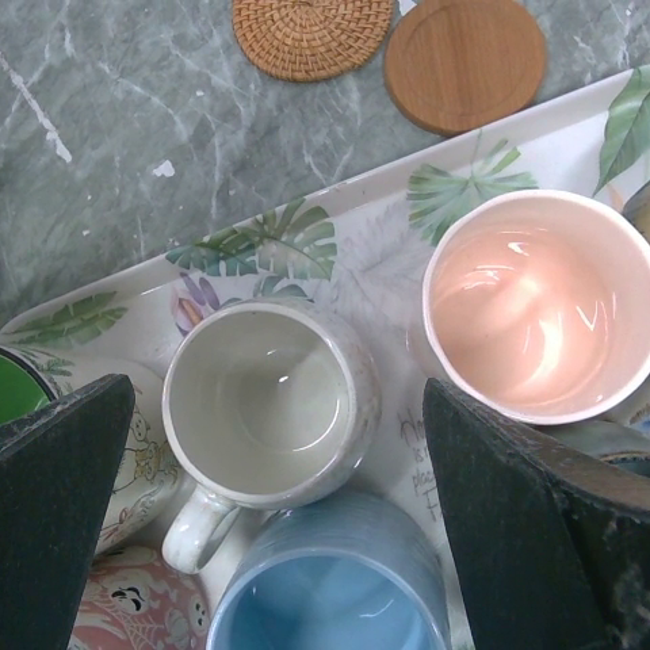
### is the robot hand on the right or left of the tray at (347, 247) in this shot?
left

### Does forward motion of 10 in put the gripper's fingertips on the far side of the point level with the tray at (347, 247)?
yes

